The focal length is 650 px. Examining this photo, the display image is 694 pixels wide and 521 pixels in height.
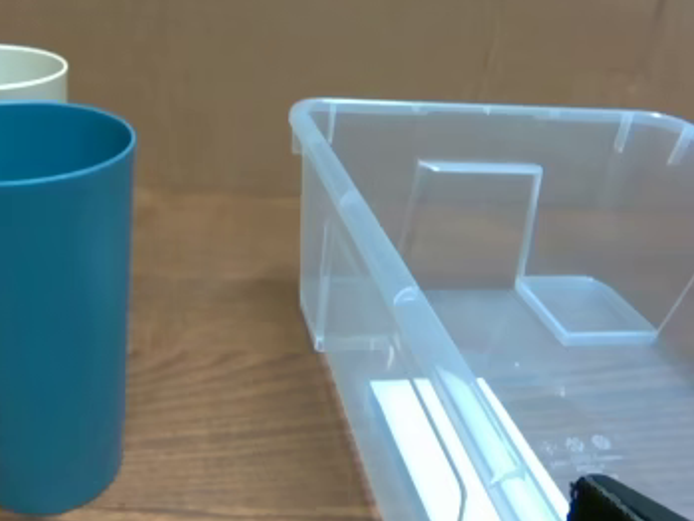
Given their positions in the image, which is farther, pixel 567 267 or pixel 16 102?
pixel 567 267

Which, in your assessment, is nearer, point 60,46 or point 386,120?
point 386,120

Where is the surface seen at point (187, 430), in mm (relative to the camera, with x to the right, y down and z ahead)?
(-84, 90, 334)

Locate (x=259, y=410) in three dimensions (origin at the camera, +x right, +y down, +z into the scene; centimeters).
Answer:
(-4.9, 8.4, 35.6)

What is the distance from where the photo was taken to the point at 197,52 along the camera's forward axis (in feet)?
1.799

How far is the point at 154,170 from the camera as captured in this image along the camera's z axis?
594 mm

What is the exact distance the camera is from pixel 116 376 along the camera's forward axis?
0.267 meters

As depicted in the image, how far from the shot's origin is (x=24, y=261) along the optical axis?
202mm

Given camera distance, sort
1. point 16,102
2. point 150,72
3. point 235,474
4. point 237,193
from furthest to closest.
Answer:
point 237,193
point 150,72
point 235,474
point 16,102

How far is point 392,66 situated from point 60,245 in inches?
17.11

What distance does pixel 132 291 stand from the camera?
442 mm

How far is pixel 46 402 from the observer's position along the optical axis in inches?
9.40

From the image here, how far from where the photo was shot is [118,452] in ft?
0.964

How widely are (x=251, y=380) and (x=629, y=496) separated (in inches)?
12.03

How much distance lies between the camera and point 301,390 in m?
0.377

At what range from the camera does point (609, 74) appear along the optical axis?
0.624 m

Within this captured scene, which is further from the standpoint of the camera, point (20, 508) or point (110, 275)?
point (20, 508)

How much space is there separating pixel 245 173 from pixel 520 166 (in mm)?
268

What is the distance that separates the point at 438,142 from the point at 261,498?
24.3 centimetres

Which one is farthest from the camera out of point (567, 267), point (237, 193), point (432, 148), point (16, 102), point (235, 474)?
point (237, 193)

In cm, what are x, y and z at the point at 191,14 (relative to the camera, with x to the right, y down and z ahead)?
(-13.1, -20.7, 53.2)

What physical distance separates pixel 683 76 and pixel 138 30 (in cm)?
49.1

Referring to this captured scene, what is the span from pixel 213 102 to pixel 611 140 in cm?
32.1
